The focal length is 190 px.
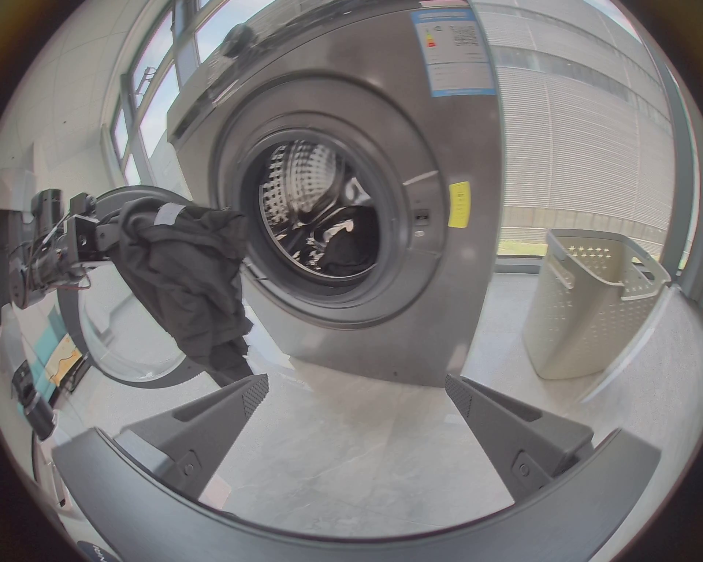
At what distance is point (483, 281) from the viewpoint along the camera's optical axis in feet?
0.767

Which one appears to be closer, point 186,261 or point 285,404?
point 186,261

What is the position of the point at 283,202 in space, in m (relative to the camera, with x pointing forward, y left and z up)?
(0.607, 0.234, 0.267)

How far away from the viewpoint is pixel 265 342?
75.6cm

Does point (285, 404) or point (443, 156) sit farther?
point (285, 404)

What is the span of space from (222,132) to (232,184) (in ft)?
0.311

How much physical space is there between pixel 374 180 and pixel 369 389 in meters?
0.524

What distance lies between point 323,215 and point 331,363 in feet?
1.534

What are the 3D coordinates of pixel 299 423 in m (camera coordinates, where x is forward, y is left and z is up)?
(0.450, 0.149, -0.405)

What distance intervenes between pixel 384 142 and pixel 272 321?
50.9 centimetres

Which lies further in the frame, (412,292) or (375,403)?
(375,403)

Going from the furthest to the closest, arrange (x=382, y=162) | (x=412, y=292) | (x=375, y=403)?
(x=375, y=403) > (x=412, y=292) > (x=382, y=162)

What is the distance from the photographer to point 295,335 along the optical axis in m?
0.521

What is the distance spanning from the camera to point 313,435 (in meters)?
0.415

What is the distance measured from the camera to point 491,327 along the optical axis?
1.826 feet

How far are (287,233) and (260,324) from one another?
0.500m

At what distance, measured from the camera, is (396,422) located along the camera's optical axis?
0.408 m

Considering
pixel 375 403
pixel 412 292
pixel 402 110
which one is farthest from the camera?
pixel 375 403

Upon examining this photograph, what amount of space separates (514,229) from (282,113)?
101.4cm

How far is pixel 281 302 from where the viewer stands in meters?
0.455

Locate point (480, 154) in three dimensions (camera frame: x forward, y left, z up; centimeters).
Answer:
(15.3, -13.4, 13.2)

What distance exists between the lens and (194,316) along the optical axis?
0.528ft

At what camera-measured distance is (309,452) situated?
378 millimetres
